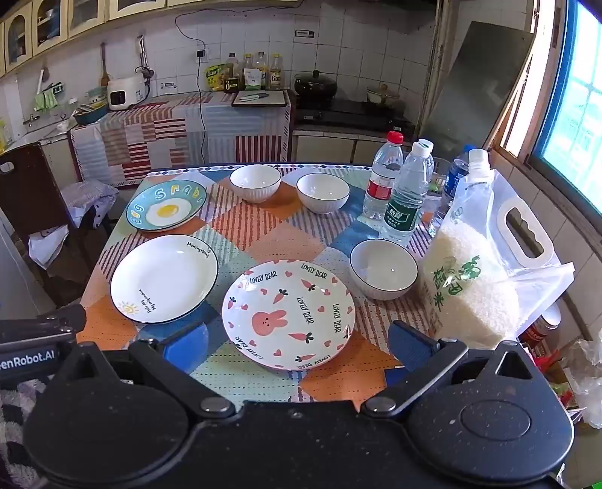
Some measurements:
Of the white blue-rimmed plate @ (164, 278) and the blue fried-egg plate @ (166, 205), the lower depth value goes to the white blue-rimmed plate.
The range from the camera to the pink rabbit plate @ (289, 312) is 43.8 centimeters.
The distance from the camera to point (535, 313) is 27.3 centimeters.
The pink rabbit plate @ (289, 312) lies at a distance from point (332, 204) of about 25.8 centimeters.
